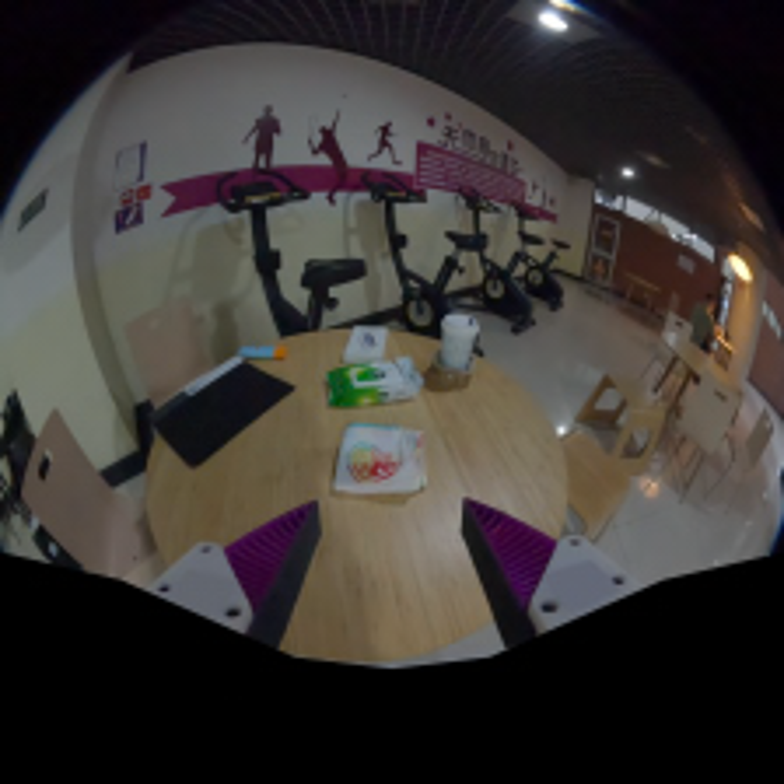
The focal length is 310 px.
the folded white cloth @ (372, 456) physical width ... 147 millimetres
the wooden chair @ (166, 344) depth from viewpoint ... 1129 millimetres
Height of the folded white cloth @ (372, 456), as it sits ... 33 millimetres
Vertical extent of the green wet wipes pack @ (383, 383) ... 46 millimetres
